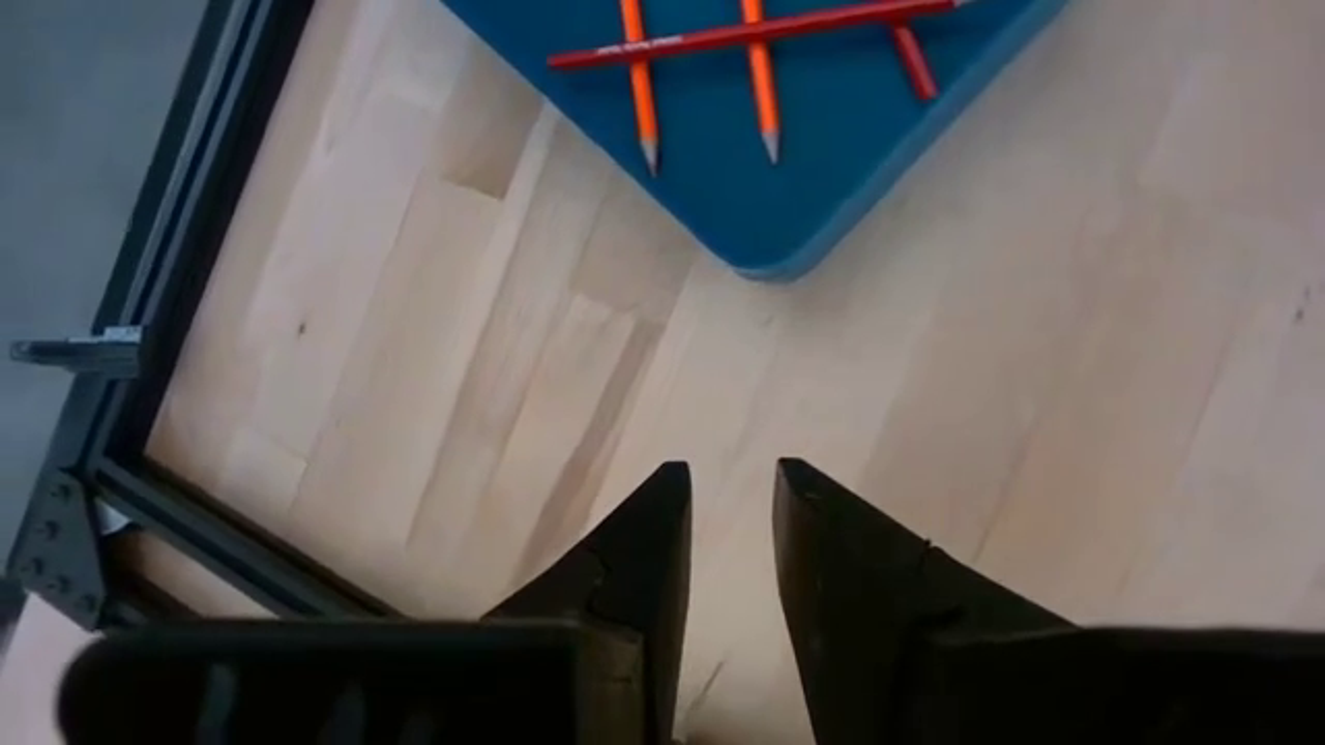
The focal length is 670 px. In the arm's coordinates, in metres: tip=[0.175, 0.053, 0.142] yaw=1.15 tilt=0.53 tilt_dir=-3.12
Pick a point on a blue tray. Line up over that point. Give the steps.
Blue tray: at (771, 214)
Going straight down, the gripper lands at: (796, 475)
Gap right in the image ≈ -0.006 m
Gap up in the image ≈ 0.105 m
Image right, in the arm's axes = (cos(yaw), sin(yaw)) = (cos(1.15), sin(1.15)) = (0.408, 0.913)
Image up, in the arm's axes = (-sin(yaw), cos(yaw)) = (-0.913, 0.408)
Move = gap right * image right + gap up * image up = -0.006 * (0.408, 0.913) + 0.105 * (-0.913, 0.408) = (-0.098, 0.037) m
Goal = tip + move = (0.175, 0.053) + (-0.098, 0.037) = (0.077, 0.090) m
Distance to move = sqrt((-0.098)^2 + 0.037^2) = 0.105 m
Lined up already (within 0.02 m)? 0.105 >= 0.02, so no
